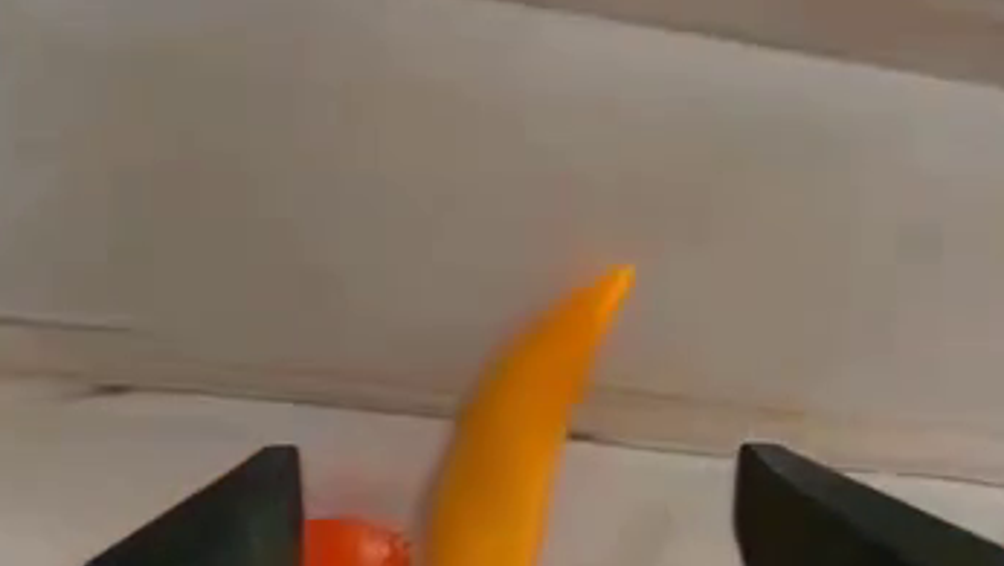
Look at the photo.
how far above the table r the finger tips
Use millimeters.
15
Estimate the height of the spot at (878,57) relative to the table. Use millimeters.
0
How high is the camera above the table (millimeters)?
101
